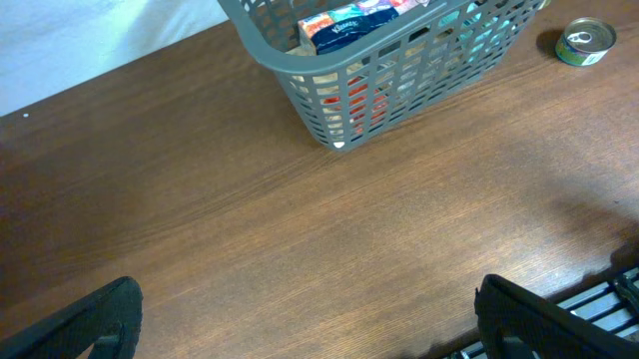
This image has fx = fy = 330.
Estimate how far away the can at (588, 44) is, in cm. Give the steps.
True span ≈ 7.1 cm
Opposite edges: (565, 31), (605, 54)
Span in the image = sqrt((605 - 565)^2 + (54 - 31)^2) = 46 px
Depth = focal length * true span / span in the image = 330 * 7.1 / 46 = 50.9 cm
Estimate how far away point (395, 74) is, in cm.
38.0
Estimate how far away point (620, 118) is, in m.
0.511
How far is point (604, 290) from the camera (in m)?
0.419
